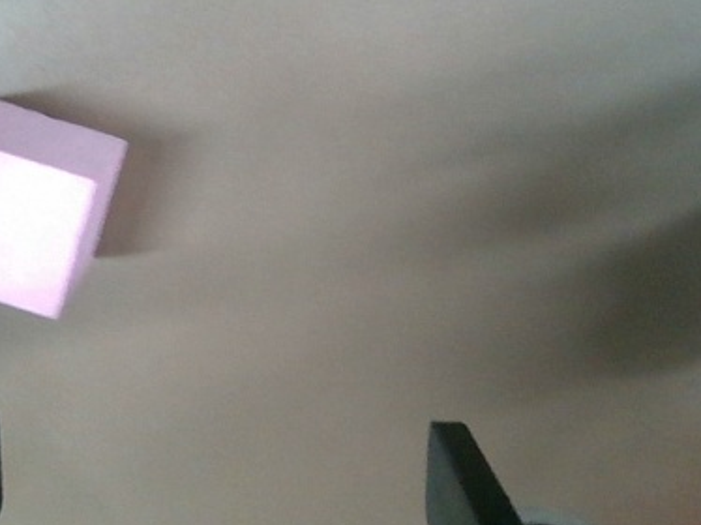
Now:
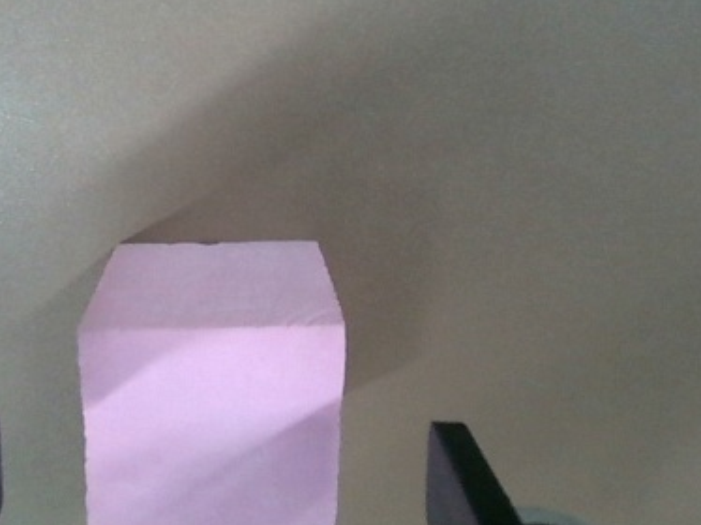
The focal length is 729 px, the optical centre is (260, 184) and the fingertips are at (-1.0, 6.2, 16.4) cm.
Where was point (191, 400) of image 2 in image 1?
out of view
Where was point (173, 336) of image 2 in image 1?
out of view
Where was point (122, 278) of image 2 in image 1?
out of view
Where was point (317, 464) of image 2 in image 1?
[54, 266]
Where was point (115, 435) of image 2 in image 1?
out of view
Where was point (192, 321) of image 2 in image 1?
[3, 149]
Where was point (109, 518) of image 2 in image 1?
out of view
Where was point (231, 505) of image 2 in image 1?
out of view
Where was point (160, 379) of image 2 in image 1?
out of view
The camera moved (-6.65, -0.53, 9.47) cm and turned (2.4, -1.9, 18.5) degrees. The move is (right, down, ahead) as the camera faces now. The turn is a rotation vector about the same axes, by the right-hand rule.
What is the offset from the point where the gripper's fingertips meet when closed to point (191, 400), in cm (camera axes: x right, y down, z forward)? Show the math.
In image 1: out of view, so can't triangulate
Depth by eye ≈ 17.3 cm
Right of the camera = (x − centre x) × depth / focal length = (191 − 260) × 17.3 / 729 = -1.6 cm
Down from the camera = (y − centre y) × depth / focal length = (400 − 184) × 17.3 / 729 = 5.1 cm
Offset = (right, down, depth) − fingertips = (-1.6, 5.1, 17.3) − (-1.0, 6.2, 16.4) = (-0.6, -1.1, 0.9) cm
Between the fingers? maybe
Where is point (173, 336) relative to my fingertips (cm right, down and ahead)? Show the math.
In image 1: out of view, so can't triangulate
Depth by eye ≈ 16.9 cm
Right of the camera = (x − centre x) × depth / focal length = (173 − 260) × 16.9 / 729 = -2.0 cm
Down from the camera = (y − centre y) × depth / focal length = (336 − 184) × 16.9 / 729 = 3.5 cm
Offset = (right, down, depth) − fingertips = (-2.0, 3.5, 16.9) − (-1.0, 6.2, 16.4) = (-1.0, -2.7, 0.5) cm
Between the fingers? no
